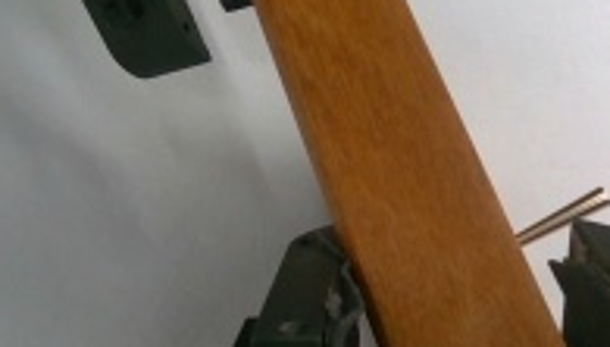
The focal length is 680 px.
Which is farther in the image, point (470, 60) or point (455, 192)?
point (470, 60)

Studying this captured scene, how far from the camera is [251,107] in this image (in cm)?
25.8

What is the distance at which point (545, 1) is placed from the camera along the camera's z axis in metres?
0.390

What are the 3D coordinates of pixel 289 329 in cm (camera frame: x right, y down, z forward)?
(-0.2, 1.8, 7.8)

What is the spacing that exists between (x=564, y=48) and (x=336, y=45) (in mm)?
303

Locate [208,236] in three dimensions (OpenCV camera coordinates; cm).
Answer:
(-3.0, 2.0, 22.2)

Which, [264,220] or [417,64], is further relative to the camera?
[264,220]

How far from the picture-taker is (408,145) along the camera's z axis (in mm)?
100

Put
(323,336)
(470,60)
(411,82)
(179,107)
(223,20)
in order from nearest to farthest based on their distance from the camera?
1. (323,336)
2. (411,82)
3. (179,107)
4. (223,20)
5. (470,60)

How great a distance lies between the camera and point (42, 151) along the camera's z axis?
0.710 ft

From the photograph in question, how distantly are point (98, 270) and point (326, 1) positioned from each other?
122 mm

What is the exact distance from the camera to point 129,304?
200 mm

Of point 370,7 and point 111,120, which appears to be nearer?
point 370,7

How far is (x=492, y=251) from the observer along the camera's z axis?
91 mm

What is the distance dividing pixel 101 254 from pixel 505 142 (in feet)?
0.614

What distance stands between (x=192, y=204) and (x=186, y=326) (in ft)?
0.138

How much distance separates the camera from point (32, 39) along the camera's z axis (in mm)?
236

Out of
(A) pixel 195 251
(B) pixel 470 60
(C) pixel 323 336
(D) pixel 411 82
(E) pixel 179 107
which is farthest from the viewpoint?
(B) pixel 470 60

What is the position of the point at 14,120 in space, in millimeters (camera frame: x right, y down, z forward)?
(-85, -15, 218)

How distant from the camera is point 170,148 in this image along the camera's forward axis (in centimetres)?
23.5

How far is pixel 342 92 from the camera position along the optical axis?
0.105 meters

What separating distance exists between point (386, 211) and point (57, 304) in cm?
12.8

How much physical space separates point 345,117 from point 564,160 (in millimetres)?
248
